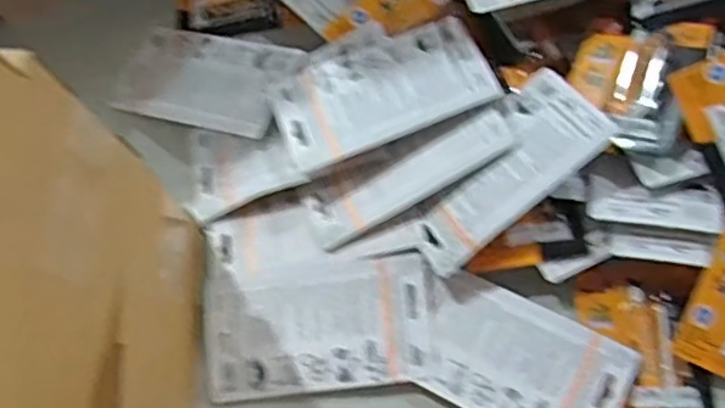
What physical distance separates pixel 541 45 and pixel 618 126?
0.410 ft

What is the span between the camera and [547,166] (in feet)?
2.027

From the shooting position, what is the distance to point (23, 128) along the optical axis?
0.409m

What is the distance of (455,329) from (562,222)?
0.446 ft

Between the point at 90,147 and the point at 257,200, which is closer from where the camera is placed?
the point at 90,147

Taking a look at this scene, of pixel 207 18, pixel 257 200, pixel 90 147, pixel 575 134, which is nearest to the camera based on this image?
pixel 90 147

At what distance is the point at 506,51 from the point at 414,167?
0.151 meters

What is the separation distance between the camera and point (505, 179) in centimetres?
63.1

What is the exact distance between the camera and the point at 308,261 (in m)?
0.658

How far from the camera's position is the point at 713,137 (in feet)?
1.962

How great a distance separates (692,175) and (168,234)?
45.0cm

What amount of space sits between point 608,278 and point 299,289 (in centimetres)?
28.0

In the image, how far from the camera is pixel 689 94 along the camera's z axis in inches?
23.73

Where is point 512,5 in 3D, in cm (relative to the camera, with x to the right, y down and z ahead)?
(14.0, -18.3, 65.8)

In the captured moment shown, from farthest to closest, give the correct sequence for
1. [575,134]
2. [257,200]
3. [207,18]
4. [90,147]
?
[207,18] > [257,200] > [575,134] > [90,147]

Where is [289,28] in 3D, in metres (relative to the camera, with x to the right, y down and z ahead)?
(-0.075, -0.186, 0.776)

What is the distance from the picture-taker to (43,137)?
0.428 metres

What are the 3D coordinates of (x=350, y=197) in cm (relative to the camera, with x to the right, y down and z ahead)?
(-0.9, -0.5, 66.4)

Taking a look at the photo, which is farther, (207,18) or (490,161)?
(207,18)

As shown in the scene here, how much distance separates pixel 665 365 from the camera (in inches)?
23.20

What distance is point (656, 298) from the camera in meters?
0.613

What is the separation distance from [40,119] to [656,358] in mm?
497
